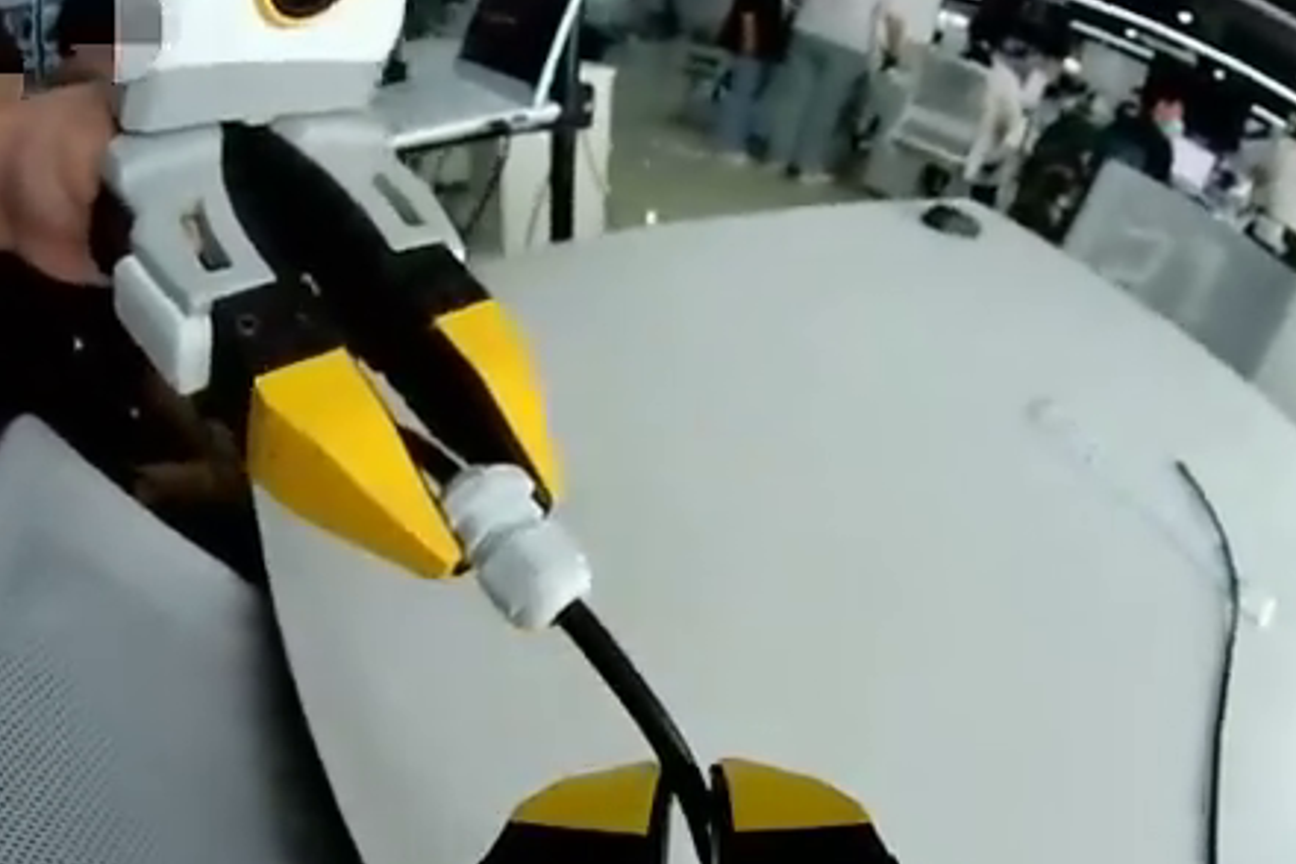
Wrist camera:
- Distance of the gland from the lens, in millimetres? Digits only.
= 107
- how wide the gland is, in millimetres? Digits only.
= 18
